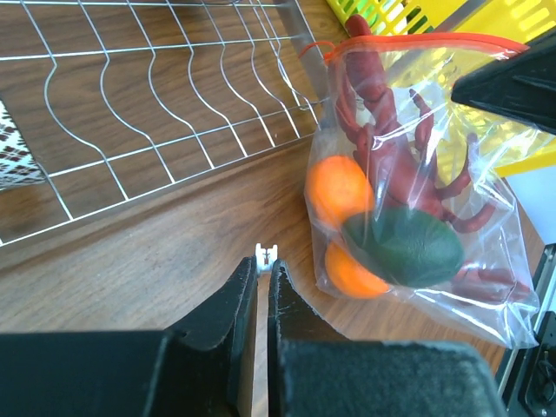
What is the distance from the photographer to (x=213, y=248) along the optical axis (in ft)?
1.002

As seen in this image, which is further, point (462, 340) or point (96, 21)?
point (462, 340)

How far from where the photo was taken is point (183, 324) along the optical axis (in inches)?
3.19

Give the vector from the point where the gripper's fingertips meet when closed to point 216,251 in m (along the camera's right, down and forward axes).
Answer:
(-0.052, 0.012, 0.158)

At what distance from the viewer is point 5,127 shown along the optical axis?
151 millimetres

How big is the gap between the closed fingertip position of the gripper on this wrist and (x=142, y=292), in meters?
0.160

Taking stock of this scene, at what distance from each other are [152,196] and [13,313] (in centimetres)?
12.4

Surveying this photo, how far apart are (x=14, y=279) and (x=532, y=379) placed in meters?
0.646

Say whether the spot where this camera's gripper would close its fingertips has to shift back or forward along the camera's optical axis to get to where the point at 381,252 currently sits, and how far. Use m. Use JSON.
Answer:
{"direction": "forward", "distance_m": 0.112}

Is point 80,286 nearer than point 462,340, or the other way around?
point 80,286

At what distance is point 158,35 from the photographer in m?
0.338

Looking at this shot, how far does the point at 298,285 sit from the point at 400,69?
0.214m

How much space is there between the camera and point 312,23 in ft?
1.559

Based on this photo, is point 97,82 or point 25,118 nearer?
point 25,118

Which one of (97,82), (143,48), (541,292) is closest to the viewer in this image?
(97,82)

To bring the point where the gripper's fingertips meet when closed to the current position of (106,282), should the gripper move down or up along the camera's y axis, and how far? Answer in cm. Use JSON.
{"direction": "down", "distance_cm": 2.9}

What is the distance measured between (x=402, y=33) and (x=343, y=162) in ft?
0.895

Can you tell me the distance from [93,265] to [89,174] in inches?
2.88

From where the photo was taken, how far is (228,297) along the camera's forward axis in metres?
0.099

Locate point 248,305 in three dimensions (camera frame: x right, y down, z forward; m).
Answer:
(-0.010, 0.026, 0.094)

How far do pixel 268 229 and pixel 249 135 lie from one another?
0.340ft

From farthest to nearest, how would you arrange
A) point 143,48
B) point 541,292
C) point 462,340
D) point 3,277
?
1. point 541,292
2. point 462,340
3. point 143,48
4. point 3,277

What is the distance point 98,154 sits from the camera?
276 mm

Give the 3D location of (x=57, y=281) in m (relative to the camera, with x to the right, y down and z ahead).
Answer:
(-0.160, 0.050, 0.238)

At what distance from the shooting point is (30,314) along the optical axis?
22.5 centimetres

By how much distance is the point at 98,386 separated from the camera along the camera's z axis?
0.030 m

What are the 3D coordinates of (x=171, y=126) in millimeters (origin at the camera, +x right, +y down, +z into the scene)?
(-106, -80, 318)
